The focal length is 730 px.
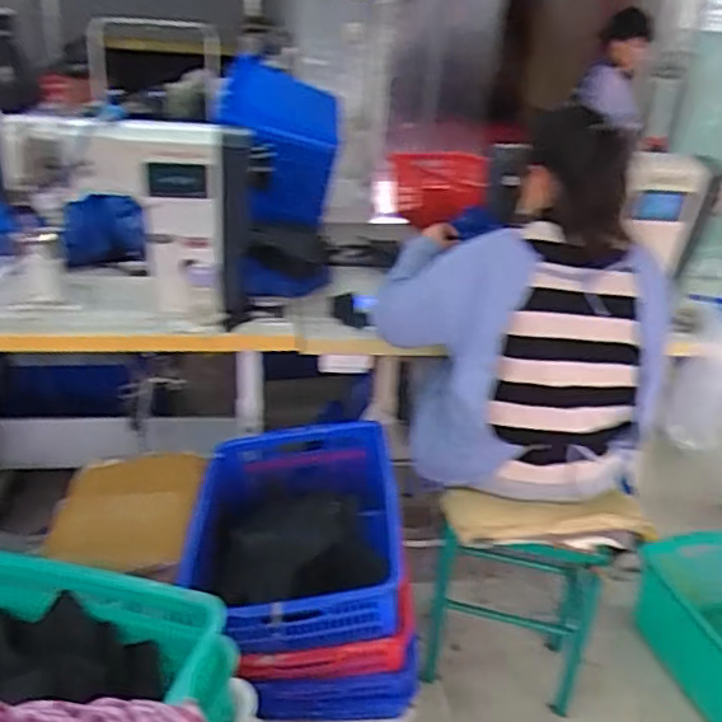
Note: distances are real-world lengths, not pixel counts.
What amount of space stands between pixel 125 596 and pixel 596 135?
114.2 cm

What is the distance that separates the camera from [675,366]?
1942mm

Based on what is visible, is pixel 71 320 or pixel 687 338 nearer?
pixel 71 320

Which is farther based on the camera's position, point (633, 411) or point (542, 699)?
point (542, 699)

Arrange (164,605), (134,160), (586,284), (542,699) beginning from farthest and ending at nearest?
(542,699), (134,160), (586,284), (164,605)

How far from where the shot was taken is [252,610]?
1.242m

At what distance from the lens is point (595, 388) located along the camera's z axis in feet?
4.898

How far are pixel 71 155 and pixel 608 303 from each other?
118.4cm

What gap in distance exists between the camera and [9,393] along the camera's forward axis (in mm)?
2154

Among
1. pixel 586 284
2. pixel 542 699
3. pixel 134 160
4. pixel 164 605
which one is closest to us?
pixel 164 605

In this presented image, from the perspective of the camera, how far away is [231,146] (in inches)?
64.32

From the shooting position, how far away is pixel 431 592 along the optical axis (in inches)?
82.57

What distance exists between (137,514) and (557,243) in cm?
101.0

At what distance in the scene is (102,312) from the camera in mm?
1791

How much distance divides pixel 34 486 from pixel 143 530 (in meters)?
0.931

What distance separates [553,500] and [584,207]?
61.1 cm

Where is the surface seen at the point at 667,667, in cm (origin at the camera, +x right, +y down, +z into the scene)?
(78.2, 78.2, 185.8)

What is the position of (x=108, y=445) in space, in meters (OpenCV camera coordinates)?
(-0.761, 0.255, 2.199)

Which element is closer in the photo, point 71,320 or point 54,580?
point 54,580

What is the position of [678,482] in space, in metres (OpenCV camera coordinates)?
(1.101, 0.421, 2.532)

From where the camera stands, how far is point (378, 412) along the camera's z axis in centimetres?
201.1

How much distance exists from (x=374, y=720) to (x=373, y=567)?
0.297 m

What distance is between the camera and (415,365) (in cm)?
185.8
